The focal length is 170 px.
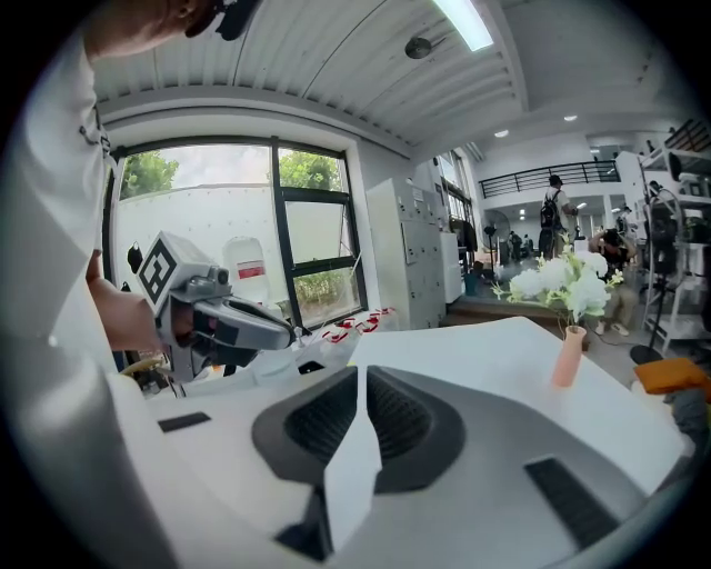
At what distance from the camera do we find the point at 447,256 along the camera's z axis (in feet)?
7.108

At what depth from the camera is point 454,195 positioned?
427.1cm

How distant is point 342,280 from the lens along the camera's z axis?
2.170 m

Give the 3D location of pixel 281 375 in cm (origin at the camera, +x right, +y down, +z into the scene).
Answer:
(-56.1, 65.6, 101.4)

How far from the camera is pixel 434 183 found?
2988 millimetres

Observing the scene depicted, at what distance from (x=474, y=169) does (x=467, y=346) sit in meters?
7.777

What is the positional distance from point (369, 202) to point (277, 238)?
1091 mm

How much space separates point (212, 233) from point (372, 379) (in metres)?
1.817

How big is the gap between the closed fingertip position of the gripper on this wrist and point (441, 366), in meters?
0.427

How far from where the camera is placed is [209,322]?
0.425ft

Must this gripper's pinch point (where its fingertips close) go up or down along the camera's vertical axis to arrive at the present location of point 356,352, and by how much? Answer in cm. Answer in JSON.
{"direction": "down", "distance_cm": 20.2}

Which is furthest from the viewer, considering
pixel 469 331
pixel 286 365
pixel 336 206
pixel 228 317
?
pixel 336 206

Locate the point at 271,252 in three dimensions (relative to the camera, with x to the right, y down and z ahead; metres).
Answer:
(-0.898, -0.286, 1.532)

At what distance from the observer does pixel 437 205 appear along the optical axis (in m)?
2.072

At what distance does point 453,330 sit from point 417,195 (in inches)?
67.61

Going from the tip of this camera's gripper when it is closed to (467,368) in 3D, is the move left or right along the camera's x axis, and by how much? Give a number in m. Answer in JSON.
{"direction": "right", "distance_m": 0.291}

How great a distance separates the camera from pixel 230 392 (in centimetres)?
95.7

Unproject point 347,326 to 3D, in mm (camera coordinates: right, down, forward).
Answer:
(-133, 409, 1490)

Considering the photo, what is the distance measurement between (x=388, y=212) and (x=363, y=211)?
15.44 inches

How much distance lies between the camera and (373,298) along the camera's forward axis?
6.915 feet

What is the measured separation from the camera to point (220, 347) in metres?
0.153

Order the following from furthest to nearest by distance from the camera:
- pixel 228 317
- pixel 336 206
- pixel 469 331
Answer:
pixel 336 206
pixel 469 331
pixel 228 317

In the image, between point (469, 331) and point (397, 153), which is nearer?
point (469, 331)

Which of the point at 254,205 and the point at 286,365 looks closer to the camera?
the point at 286,365

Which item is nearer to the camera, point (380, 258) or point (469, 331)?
point (469, 331)

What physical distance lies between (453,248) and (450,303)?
0.837 m

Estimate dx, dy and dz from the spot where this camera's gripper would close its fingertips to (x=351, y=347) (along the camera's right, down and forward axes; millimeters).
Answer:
(-74, 475, 1177)
